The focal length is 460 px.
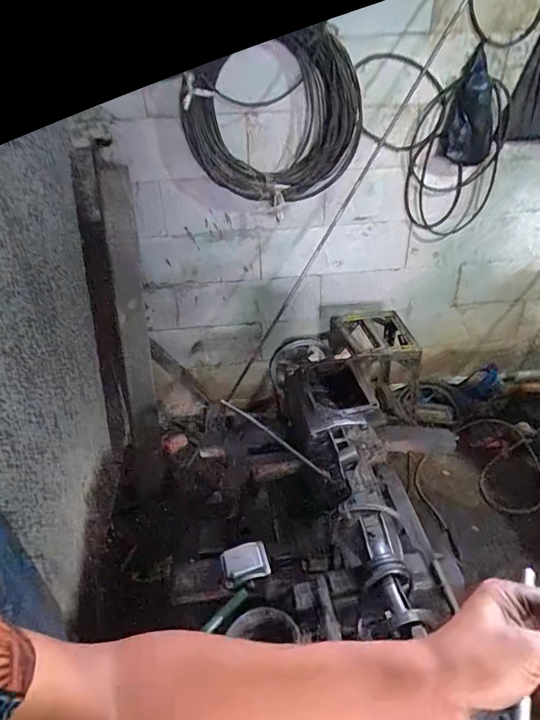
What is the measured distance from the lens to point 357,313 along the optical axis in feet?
5.954

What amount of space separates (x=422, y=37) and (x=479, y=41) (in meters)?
0.166

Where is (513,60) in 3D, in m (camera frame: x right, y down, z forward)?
(0.740, -0.911, 1.403)

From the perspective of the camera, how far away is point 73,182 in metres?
1.739

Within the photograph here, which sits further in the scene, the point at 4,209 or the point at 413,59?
the point at 413,59

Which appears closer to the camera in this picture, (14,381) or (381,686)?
(381,686)

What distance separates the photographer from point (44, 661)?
0.309 meters

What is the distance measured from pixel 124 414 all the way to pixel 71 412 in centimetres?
52.7

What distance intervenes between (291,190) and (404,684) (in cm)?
144.3

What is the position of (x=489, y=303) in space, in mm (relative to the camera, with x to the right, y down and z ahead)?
(952, -245, 2006)

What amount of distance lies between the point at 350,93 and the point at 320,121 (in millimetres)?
107

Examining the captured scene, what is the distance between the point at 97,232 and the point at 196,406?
88.7 centimetres

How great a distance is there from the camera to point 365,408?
3.232ft

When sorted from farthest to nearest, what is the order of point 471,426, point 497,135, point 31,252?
point 471,426, point 497,135, point 31,252

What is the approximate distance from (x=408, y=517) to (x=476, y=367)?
140.8 centimetres

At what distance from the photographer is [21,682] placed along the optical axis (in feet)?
0.896

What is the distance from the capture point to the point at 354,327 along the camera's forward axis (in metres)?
1.817

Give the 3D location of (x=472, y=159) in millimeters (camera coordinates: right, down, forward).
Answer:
(695, -687, 1584)

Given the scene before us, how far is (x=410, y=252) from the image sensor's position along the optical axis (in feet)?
5.815

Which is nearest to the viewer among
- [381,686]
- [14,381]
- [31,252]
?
[381,686]

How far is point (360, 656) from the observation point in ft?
1.024

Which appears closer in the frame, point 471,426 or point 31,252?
point 31,252

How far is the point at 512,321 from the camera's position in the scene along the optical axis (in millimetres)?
2069
